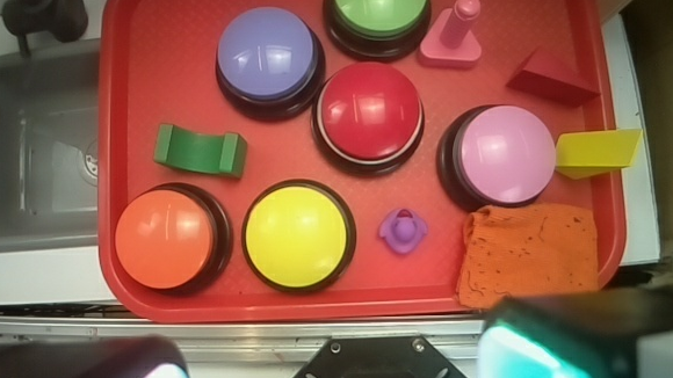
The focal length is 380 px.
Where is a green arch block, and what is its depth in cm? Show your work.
Position in the image: (200, 150)
Endpoints: (157, 145), (245, 157)
Apparent size = sqrt((245 - 157)^2 + (157 - 145)^2) = 89 px
Real size: about 6.3 cm
Depth = focal length * real size / apparent size = 380 * 6.3 / 89 = 26.9 cm
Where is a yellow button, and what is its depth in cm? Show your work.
Position in the image: (297, 232)
Endpoints: (243, 236), (354, 236)
Apparent size = 354 - 243 = 111 px
Real size: about 7.9 cm
Depth = focal length * real size / apparent size = 380 * 7.9 / 111 = 27.0 cm
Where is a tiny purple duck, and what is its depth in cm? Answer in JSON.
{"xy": [403, 230], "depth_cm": 27.8}
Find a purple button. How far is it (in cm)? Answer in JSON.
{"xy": [266, 53], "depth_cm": 27.0}
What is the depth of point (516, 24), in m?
0.314
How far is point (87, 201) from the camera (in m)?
0.297
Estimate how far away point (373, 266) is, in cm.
29.9
